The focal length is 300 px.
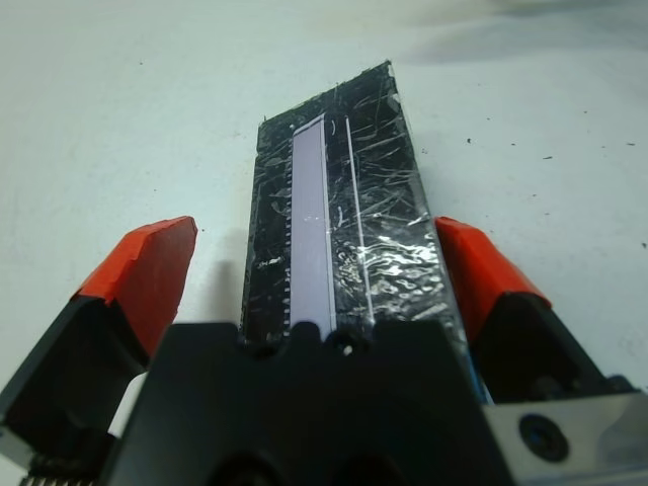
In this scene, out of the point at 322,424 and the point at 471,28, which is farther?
the point at 471,28

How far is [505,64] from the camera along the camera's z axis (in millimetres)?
143

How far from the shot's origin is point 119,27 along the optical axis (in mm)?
227

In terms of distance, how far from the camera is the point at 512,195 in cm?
11.2

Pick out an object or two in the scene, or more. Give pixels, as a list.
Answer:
- lid [348,218]

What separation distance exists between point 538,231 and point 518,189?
18 millimetres

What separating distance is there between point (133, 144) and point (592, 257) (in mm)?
206

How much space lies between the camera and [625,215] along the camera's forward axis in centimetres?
10.2

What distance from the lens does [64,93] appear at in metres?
0.20

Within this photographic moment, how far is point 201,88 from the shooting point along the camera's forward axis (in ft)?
0.57

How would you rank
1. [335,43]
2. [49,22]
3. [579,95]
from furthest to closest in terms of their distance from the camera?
[49,22], [335,43], [579,95]

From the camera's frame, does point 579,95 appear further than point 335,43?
No

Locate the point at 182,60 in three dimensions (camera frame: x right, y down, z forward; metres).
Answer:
(-0.078, -0.124, 0.192)

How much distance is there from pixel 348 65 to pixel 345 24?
0.124 feet

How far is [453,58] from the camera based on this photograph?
151 mm

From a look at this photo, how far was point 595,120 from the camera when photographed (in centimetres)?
12.1

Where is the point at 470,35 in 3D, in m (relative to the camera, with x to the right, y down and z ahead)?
(0.086, -0.115, 0.157)

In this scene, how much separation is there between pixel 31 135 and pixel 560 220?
27.5 centimetres
